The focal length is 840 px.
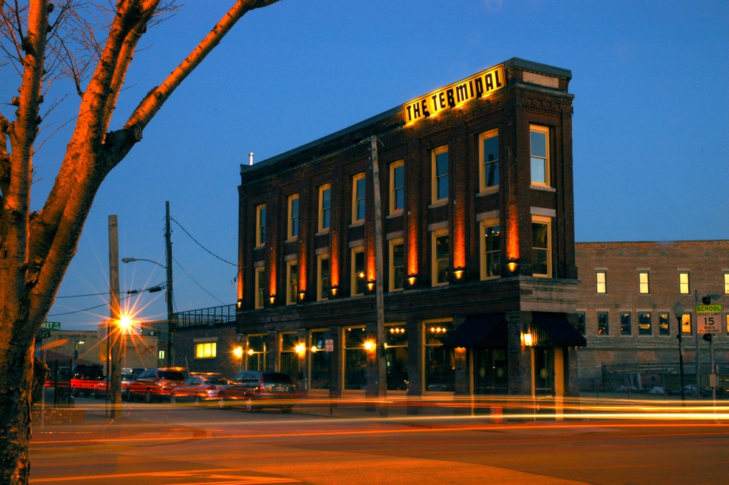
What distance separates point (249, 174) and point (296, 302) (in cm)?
1021

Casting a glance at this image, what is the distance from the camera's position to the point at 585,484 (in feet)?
40.8

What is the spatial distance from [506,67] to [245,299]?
25.9 m

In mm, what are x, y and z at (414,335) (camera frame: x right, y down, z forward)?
(2346, 4366, 39312)

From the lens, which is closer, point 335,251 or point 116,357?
point 116,357

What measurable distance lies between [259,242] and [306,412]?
766 inches

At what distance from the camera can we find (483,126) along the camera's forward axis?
1437 inches

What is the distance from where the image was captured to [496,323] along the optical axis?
34156 millimetres

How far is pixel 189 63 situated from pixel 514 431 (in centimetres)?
1985

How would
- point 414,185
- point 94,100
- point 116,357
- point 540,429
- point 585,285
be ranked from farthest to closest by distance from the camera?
point 585,285 → point 414,185 → point 116,357 → point 540,429 → point 94,100

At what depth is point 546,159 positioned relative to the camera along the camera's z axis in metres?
35.7

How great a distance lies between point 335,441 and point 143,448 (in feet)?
15.2

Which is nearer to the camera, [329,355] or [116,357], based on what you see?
[116,357]

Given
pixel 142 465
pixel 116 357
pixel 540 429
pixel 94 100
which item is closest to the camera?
pixel 94 100

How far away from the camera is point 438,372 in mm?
38062

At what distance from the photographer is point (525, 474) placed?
44.3 ft

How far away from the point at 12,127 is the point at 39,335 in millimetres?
35724

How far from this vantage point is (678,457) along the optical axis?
1583 cm

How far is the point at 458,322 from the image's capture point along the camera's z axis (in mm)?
36438

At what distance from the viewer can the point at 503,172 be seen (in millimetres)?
35125

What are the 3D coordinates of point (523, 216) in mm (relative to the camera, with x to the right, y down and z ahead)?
(6474, -1077, 34219)

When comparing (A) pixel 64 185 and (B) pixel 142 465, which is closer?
(A) pixel 64 185

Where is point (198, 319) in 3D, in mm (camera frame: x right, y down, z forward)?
(-12701, 5921, 64188)
